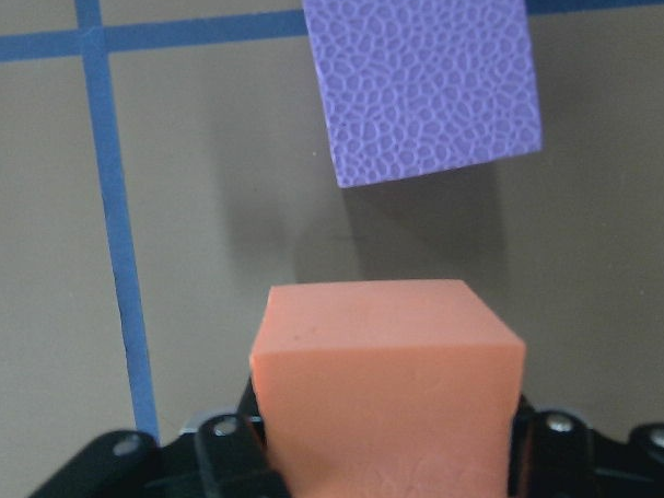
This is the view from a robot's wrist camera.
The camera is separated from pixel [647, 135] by 0.20 m.
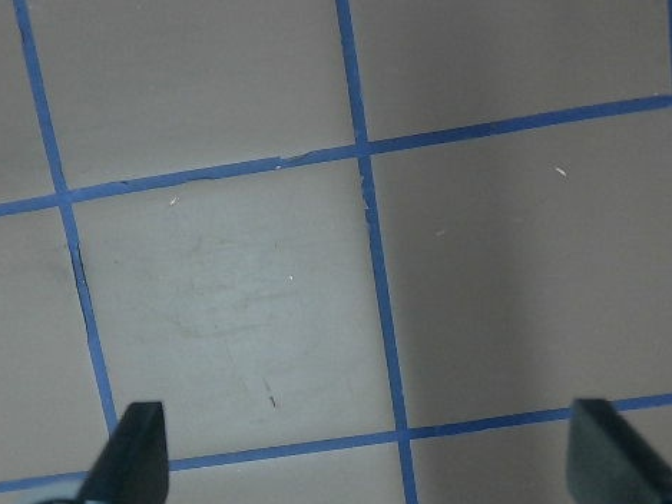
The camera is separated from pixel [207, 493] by 0.57 m.
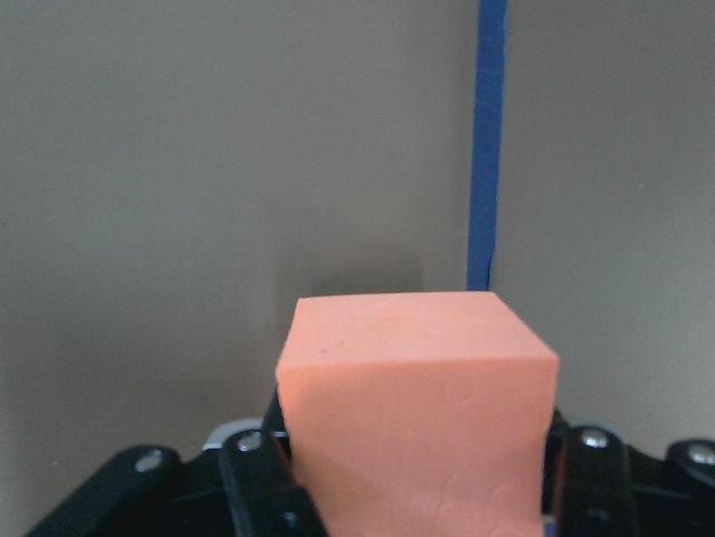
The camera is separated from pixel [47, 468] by 0.18 m.
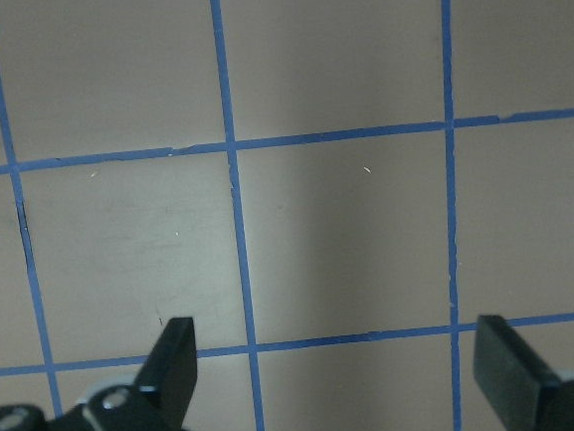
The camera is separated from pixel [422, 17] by 0.49 m.
